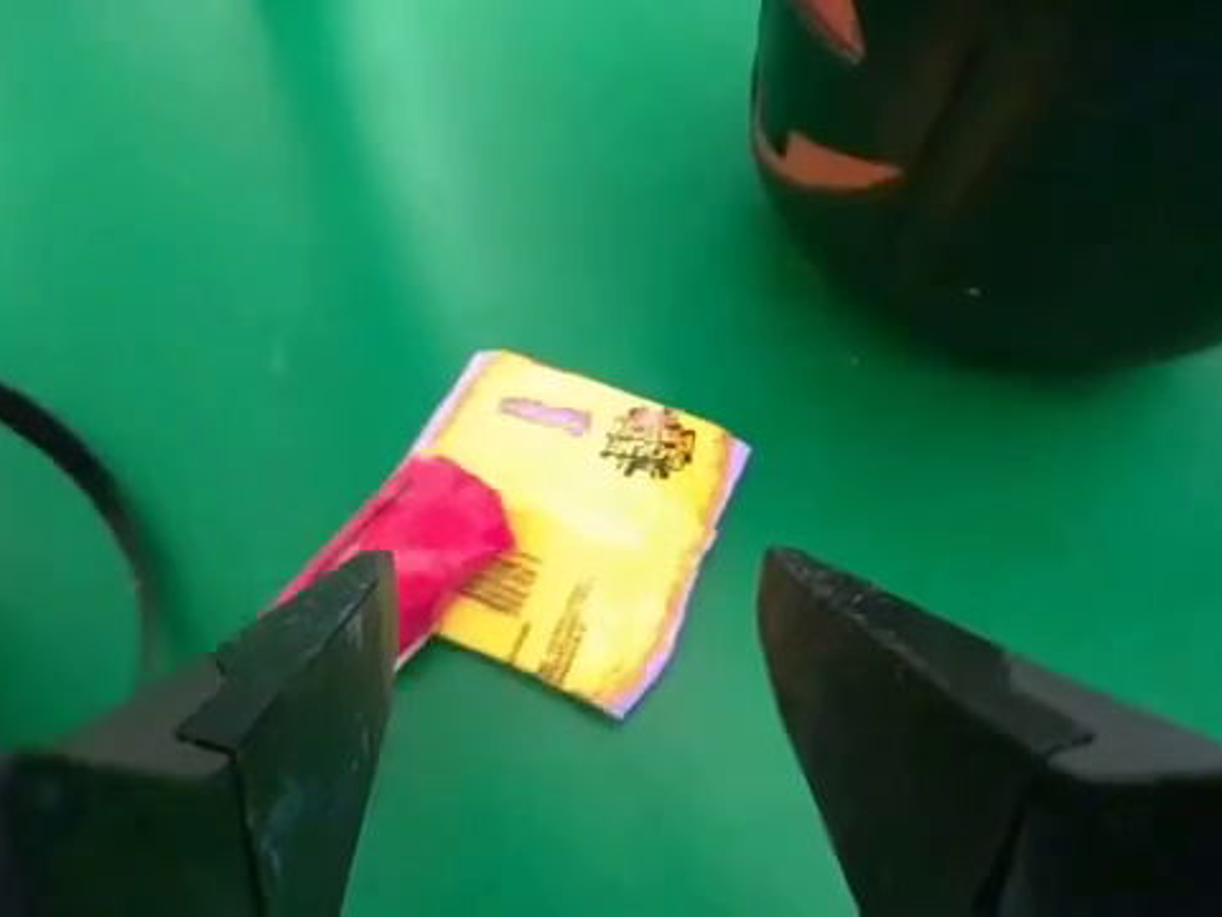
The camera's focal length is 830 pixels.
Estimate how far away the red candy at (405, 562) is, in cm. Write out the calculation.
True size ≈ 2.8 cm
Endpoints: (356, 516), (447, 602)
Apparent size = √((447 - 356)² + (602 - 516)²) = 125 px
Distance = focal length × true size / apparent size = 830 × 2.8 / 125 = 18.6 cm
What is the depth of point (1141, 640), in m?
0.186
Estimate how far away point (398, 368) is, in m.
0.237
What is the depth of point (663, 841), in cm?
17.3
